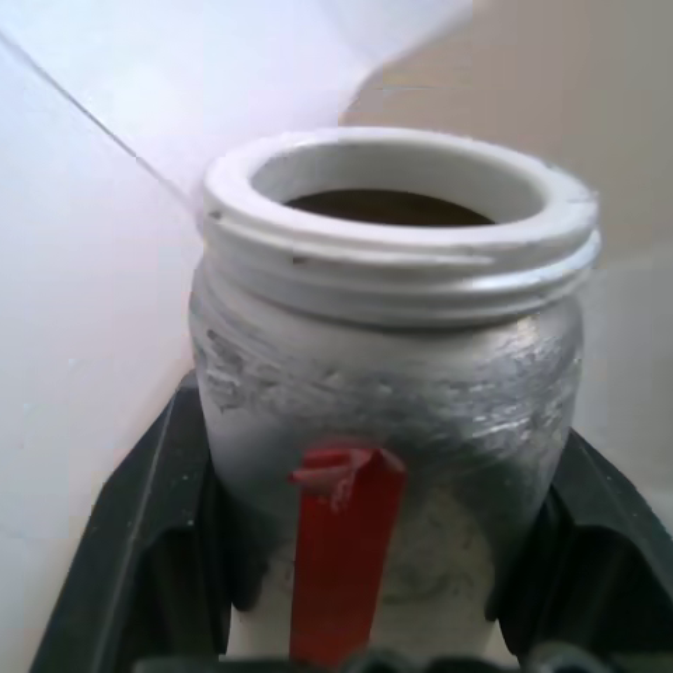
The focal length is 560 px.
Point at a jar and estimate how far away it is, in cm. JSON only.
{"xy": [387, 330], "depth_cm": 5.2}
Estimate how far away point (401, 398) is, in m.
0.053
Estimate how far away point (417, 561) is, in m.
0.060
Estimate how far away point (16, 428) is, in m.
0.548
